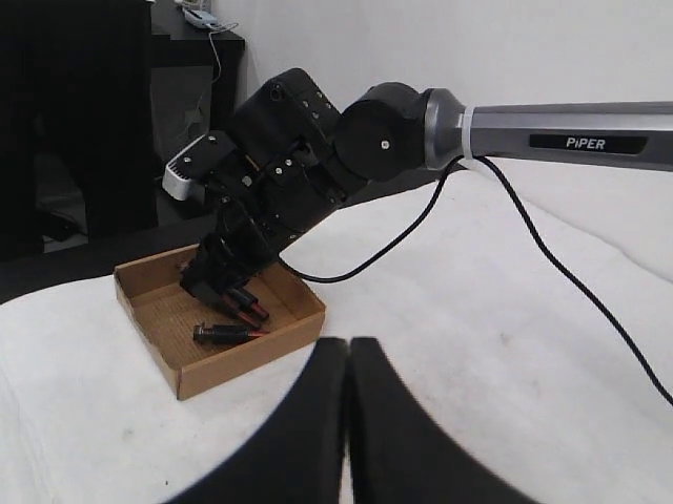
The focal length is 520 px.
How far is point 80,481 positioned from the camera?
38.0 cm

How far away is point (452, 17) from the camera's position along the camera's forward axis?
889 millimetres

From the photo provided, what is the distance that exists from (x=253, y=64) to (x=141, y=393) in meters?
1.167

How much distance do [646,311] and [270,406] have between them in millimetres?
511

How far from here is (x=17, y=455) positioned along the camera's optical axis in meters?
0.388

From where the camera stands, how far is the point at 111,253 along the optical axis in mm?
595

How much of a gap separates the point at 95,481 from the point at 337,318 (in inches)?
10.65

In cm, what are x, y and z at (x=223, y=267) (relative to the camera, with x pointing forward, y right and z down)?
(45.6, -10.0, 3.3)

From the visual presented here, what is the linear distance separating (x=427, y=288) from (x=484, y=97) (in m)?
0.413

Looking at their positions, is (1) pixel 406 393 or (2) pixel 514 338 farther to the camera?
(2) pixel 514 338

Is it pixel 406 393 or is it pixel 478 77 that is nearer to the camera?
pixel 406 393

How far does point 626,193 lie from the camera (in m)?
0.773

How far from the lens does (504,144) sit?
0.340 metres

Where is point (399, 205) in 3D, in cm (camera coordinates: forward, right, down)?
(80.9, 9.6, -3.8)

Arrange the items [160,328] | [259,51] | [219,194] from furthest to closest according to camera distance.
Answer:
[259,51], [160,328], [219,194]

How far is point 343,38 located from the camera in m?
1.126

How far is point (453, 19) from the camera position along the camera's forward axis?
88.8cm

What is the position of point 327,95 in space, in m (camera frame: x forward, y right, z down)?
(1.229, -0.023, -0.319)

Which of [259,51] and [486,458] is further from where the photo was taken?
[259,51]

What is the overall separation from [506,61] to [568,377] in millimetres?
512

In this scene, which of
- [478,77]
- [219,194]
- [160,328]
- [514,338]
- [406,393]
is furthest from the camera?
[478,77]

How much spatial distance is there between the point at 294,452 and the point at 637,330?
2.267ft

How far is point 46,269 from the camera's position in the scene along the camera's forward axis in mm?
556
